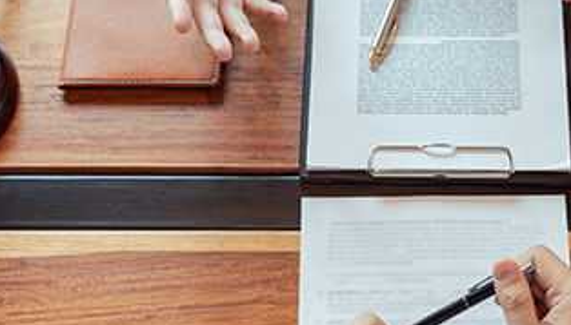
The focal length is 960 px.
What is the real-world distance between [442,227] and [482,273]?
55mm

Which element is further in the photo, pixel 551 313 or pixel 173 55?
pixel 173 55

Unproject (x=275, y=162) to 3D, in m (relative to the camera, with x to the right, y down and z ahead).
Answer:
(-0.01, 0.00, 0.90)

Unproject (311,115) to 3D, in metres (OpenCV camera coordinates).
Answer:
(0.03, -0.04, 0.91)

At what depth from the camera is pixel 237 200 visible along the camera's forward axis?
2.94 feet

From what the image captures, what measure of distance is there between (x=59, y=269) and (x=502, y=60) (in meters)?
0.45

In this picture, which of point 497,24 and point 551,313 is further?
point 497,24

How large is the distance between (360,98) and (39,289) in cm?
34

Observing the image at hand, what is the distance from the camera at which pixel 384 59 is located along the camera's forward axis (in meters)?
0.92

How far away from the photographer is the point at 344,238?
2.84ft

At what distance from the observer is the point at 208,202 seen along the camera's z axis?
35.4 inches

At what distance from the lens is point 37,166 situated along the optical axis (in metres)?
0.93

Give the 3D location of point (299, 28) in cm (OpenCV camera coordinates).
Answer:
(1, -13, 96)

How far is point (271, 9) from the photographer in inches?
36.1

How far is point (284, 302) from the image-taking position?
33.5 inches

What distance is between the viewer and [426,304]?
0.83m

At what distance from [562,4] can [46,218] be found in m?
0.53

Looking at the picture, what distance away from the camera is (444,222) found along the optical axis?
861 millimetres

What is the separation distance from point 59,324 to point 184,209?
15 cm

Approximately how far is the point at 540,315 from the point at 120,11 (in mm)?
496
